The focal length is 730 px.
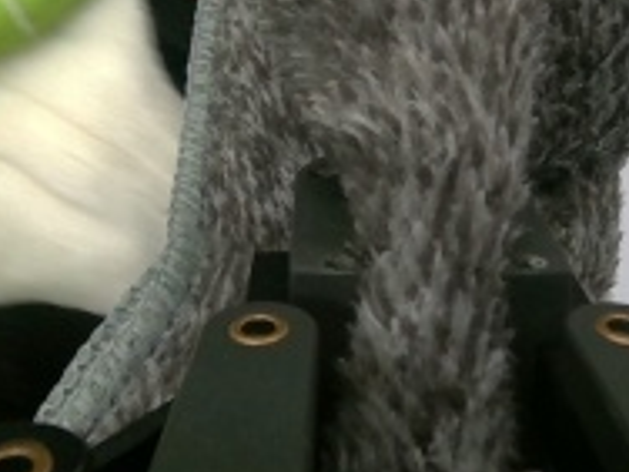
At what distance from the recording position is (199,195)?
4.97 inches

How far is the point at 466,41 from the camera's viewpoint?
0.08m

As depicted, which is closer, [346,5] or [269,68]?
[346,5]

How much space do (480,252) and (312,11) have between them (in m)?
0.04

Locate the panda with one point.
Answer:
(18, 155)

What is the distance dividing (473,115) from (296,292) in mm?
28

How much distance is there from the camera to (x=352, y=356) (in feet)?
0.27

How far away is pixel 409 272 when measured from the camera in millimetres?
79

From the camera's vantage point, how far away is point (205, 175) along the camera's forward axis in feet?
0.42

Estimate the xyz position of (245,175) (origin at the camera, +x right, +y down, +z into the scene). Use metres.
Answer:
(-0.011, -0.010, 0.122)

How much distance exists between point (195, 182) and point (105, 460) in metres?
0.07

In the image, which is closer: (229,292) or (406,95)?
(406,95)

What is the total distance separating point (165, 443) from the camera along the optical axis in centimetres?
6.0

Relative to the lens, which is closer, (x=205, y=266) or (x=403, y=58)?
(x=403, y=58)

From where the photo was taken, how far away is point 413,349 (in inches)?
3.06

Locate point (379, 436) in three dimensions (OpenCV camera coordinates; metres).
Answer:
(0.007, 0.021, 0.078)

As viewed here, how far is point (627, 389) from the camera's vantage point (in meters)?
0.06
